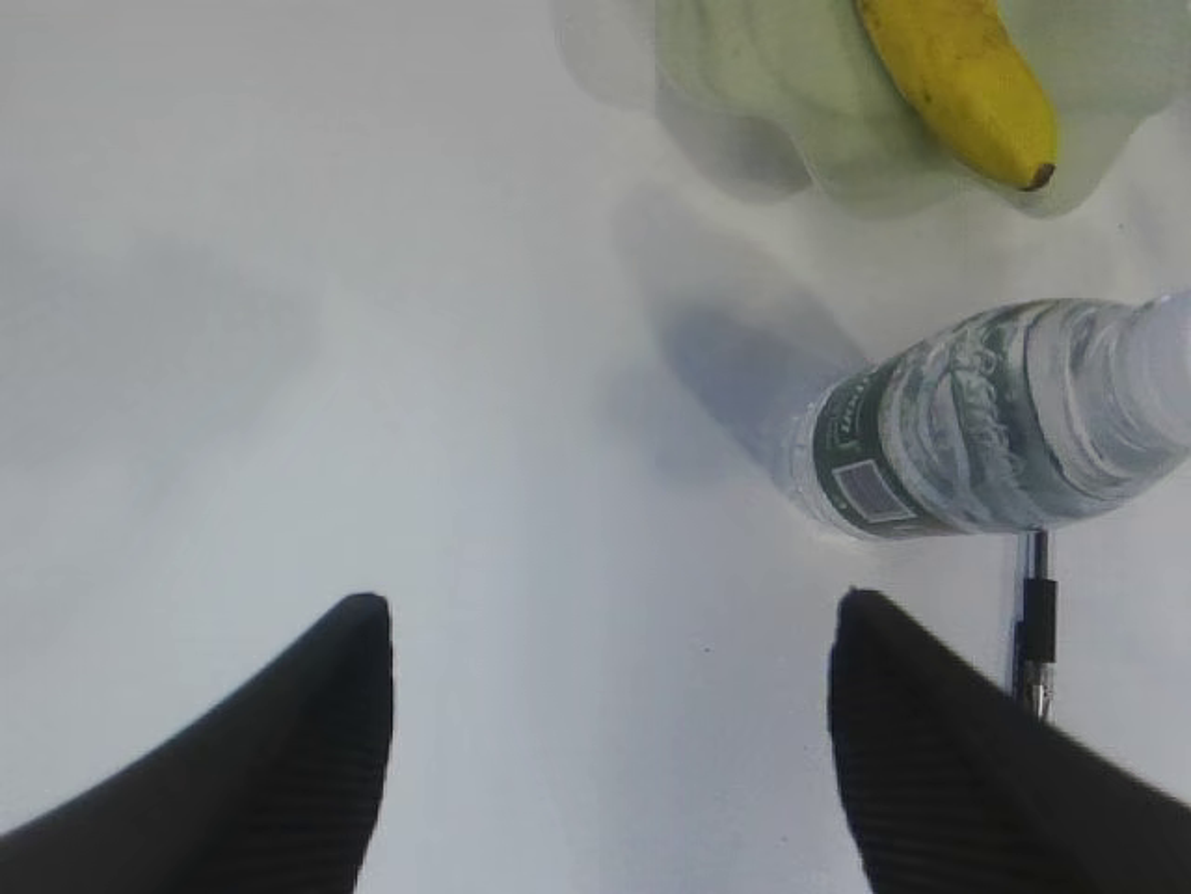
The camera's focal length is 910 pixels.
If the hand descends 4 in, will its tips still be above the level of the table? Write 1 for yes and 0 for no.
1
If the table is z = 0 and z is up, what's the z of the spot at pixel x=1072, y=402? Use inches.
It's 5.4 in up.
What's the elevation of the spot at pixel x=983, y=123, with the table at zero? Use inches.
Its height is 1.7 in.
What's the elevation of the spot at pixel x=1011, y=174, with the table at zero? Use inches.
Its height is 1.6 in.
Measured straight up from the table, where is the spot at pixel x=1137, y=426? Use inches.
Its height is 5.8 in.
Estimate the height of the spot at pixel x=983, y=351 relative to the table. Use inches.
Its height is 4.6 in.
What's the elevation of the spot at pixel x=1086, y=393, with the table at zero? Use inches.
Its height is 5.5 in.
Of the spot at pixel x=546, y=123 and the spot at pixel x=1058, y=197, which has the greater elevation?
The spot at pixel x=1058, y=197 is higher.
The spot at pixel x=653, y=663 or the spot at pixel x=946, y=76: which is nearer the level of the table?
It's the spot at pixel x=653, y=663.
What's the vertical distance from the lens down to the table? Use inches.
The camera is at 12.7 in.
